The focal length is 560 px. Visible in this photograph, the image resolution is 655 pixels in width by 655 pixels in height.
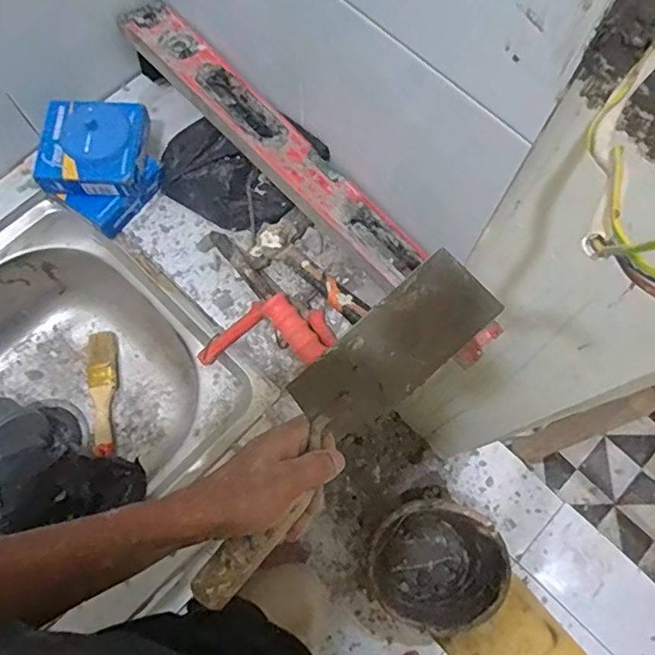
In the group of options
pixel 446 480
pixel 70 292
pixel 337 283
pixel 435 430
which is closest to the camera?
pixel 337 283

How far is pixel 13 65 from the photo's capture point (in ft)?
2.447

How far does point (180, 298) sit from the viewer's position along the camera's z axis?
0.659 metres

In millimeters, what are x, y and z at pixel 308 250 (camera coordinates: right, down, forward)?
(-24, -93, 679)

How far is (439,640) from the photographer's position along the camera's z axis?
130.4 centimetres

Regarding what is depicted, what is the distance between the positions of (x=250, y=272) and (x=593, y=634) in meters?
1.266

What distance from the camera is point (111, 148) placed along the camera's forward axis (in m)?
0.636

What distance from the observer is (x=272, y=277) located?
0.670 m

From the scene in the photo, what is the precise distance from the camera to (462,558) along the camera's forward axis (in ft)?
4.414

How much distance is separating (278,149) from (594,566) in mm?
1279

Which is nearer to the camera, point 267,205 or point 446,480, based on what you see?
point 267,205

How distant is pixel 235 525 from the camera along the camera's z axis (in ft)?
1.330

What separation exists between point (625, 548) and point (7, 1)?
66.93 inches

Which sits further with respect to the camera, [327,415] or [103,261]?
[103,261]

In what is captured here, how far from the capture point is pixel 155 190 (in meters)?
0.697

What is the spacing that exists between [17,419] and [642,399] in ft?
3.623

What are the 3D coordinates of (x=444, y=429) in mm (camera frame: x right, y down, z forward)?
(252, 220, 1206)

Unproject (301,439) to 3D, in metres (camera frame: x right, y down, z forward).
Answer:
(-0.021, 0.089, 0.449)

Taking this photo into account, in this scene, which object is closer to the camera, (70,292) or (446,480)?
(70,292)

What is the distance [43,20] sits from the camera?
27.98 inches

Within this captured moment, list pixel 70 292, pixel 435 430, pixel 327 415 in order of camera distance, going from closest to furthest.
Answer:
pixel 327 415 < pixel 70 292 < pixel 435 430

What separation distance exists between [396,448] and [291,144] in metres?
0.977

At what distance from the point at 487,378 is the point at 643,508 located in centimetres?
93.3
